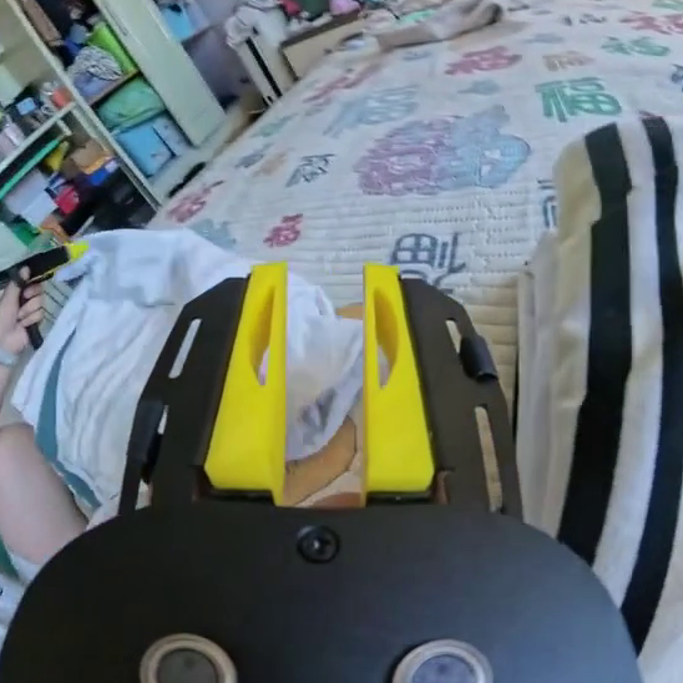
Pixel (509, 168) appears at a camera distance of 24.4 cm.
The depth of pixel (72, 155) is 132.1 cm.
The estimated depth of pixel (15, 172) from the camera is 115.3 cm.
The estimated depth of pixel (56, 178) from the camera is 142.7 cm.
